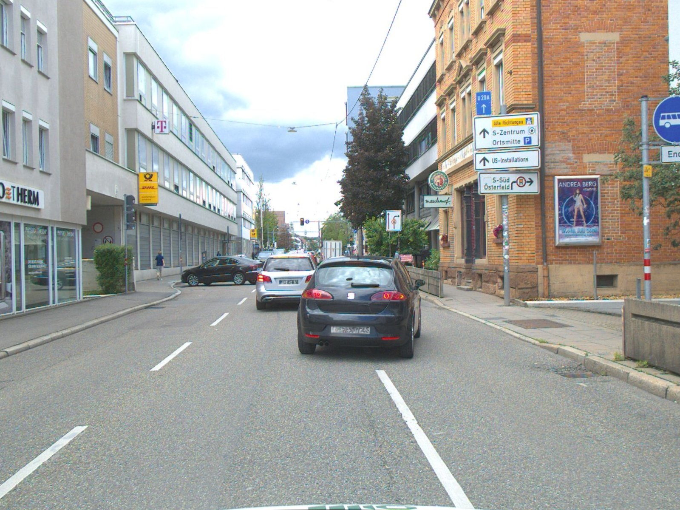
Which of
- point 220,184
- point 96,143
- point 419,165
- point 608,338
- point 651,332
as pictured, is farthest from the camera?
point 220,184

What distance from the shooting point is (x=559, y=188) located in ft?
62.8

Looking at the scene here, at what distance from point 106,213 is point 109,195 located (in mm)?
5802

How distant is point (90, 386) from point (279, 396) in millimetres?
2590

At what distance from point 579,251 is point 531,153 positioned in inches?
122

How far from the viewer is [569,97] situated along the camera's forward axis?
19.5m

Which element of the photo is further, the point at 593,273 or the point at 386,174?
the point at 386,174

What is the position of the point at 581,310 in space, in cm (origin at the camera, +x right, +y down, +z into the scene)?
(639, 140, 1827)

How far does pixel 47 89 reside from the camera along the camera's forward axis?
20.4 meters

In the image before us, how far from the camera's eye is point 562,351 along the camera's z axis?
423 inches

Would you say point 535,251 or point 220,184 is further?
point 220,184

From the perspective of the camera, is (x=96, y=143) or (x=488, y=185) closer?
(x=488, y=185)

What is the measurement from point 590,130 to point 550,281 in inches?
160

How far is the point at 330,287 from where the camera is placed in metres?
9.63

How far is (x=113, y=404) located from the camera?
23.6 feet

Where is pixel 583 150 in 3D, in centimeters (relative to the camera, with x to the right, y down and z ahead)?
(690, -282, 1956)

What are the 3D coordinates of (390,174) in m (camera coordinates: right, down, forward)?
(3.47, -5.32, 47.31)

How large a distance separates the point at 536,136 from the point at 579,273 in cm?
392

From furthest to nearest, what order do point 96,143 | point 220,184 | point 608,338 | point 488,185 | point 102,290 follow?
1. point 220,184
2. point 96,143
3. point 102,290
4. point 488,185
5. point 608,338

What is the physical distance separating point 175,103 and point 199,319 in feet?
116

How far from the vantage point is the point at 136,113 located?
122ft

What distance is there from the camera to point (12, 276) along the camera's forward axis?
18021 millimetres

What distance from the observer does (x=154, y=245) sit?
45.3m
